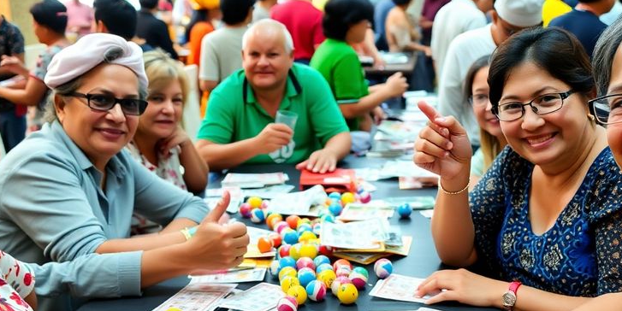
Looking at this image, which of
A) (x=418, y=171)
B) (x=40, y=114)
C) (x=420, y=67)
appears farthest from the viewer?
(x=420, y=67)

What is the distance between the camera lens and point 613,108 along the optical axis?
1.21m

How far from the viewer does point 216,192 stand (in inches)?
132

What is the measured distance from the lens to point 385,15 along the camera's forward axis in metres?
9.39

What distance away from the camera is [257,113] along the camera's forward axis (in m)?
3.83

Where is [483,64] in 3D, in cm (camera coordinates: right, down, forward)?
(70, -37, 288)

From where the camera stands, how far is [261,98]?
3.84 metres

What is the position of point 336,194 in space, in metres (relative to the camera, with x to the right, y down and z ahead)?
(0.11, 0.17, 3.02)

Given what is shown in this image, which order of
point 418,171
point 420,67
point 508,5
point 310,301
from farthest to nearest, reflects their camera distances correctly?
point 420,67, point 508,5, point 418,171, point 310,301

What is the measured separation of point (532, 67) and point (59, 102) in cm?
151

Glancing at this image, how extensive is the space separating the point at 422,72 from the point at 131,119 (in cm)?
653

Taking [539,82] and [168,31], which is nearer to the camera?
[539,82]

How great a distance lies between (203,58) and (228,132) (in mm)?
1716

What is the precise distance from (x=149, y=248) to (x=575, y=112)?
1367 millimetres

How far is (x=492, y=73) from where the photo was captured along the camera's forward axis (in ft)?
6.95

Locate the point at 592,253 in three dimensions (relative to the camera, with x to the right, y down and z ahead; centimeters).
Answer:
(76, 27, 192)

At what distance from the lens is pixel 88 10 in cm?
1133

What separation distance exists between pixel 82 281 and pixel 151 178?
2.46ft

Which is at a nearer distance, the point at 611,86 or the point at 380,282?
the point at 611,86

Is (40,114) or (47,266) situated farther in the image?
(40,114)

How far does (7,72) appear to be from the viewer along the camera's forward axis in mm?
5808

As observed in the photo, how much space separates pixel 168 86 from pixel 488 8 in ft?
18.7

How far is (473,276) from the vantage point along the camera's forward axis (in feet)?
6.63
